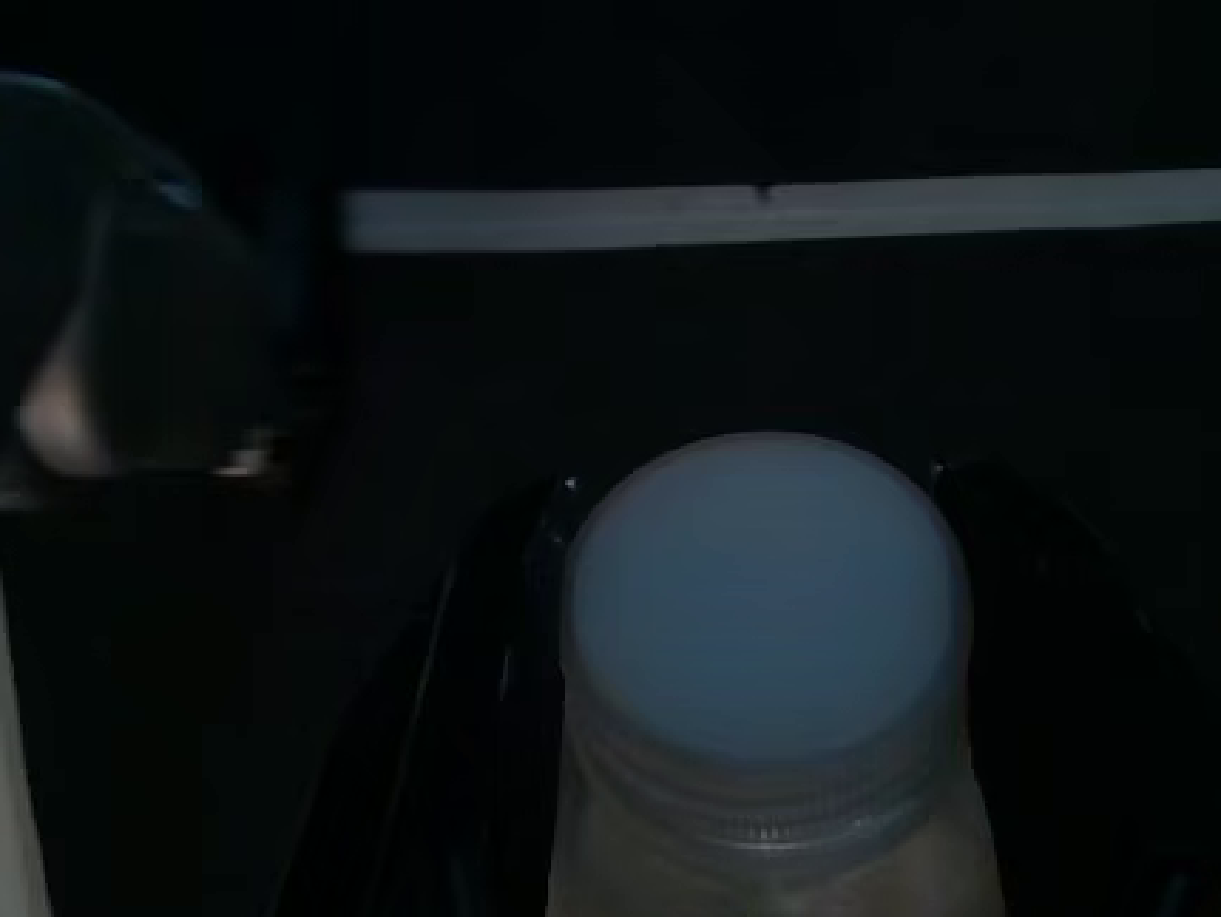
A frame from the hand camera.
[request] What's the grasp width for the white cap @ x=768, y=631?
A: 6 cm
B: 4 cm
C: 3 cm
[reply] C: 3 cm
